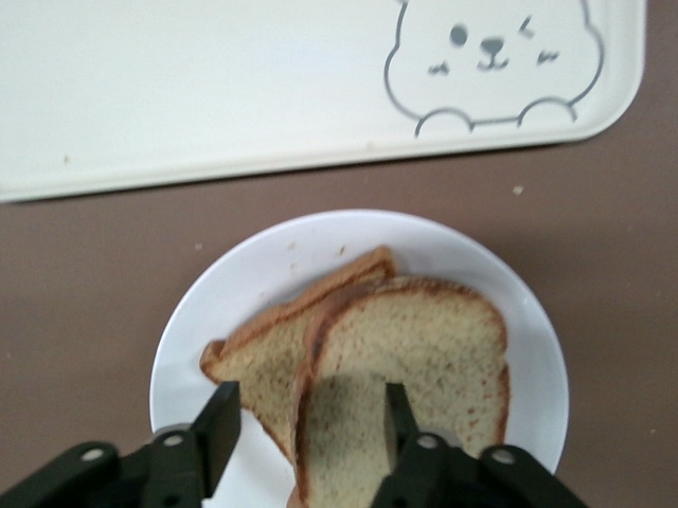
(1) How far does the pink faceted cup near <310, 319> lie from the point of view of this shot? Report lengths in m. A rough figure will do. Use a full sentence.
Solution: I can't tell, because I don't see any pink faceted cup.
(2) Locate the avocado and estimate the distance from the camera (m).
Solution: I don't see an avocado.
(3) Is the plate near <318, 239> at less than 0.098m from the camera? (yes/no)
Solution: no
